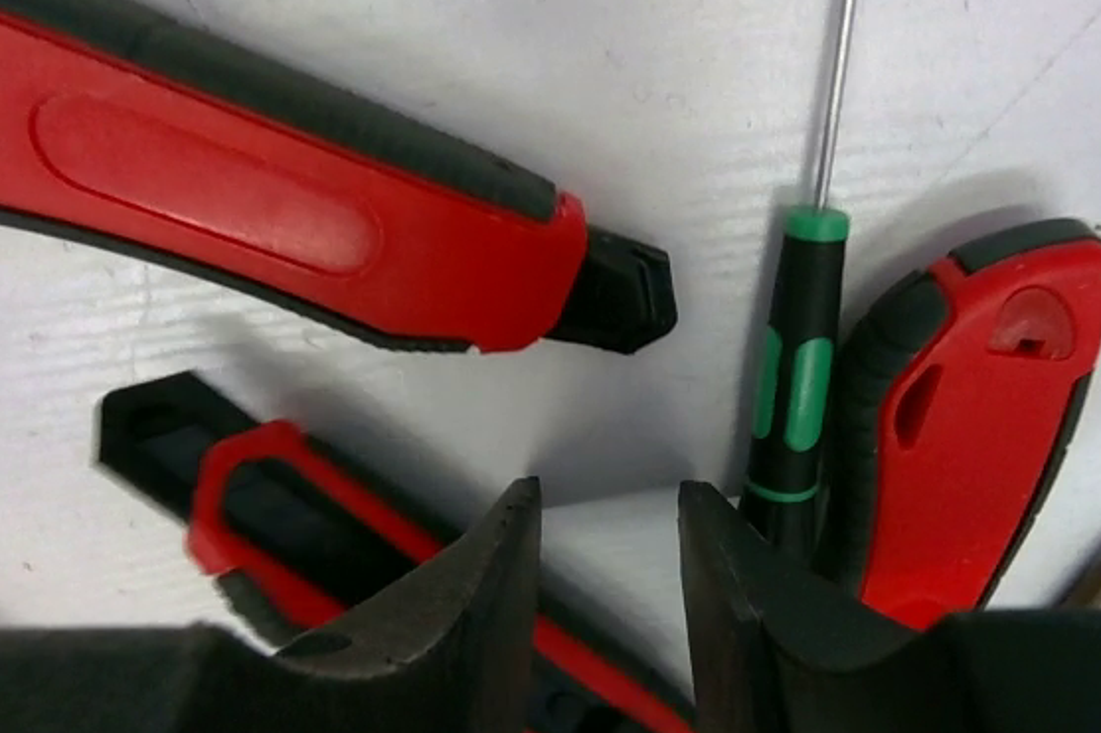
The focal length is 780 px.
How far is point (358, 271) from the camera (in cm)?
10.9
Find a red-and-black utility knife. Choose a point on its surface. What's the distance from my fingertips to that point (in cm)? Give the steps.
Where the fingertips would meet: at (608, 503), depth ≈ 14.9 cm
Red-and-black utility knife: at (141, 137), depth ≈ 9.7 cm
Ahead = object depth − fingertip depth = 9.7 − 14.9 = -5.2 cm
Right of the fingertips ≈ -5.8 cm
Down from the fingertips ≈ -5.4 cm
Total distance = √(ahead² + right² + down²) = √((-5.2)² + (-5.8)² + (-5.4)²) = 9.5 cm
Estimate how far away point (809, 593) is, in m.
0.089
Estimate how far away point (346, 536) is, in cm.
13.6
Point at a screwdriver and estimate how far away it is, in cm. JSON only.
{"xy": [781, 475], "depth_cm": 13.9}
